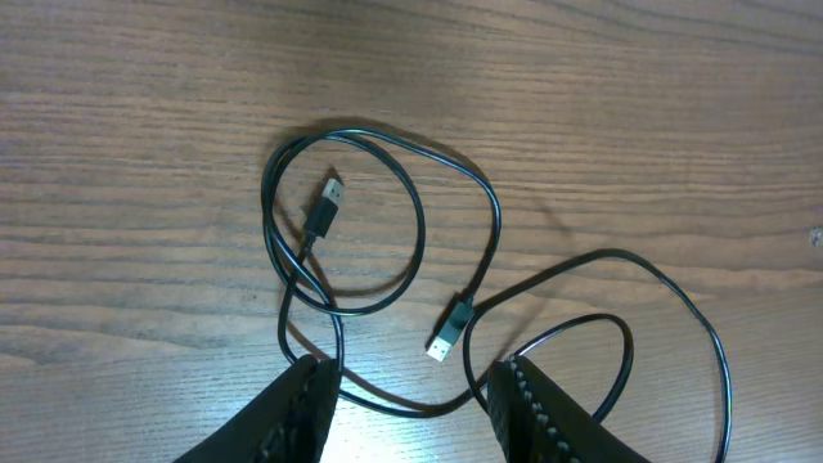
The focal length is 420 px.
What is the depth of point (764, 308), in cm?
33.9
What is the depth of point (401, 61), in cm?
25.6
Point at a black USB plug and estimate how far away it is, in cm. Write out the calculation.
Pixel: (324, 211)
Opposite edges: (311, 236), (338, 182)
Apparent span = √((338 - 311)² + (236 - 182)²) = 60 px
Real span ≈ 3.5 cm
Distance from the camera = focal length × real span / apparent span = 420 × 3.5 / 60 = 24.5 cm
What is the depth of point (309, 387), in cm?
8.3
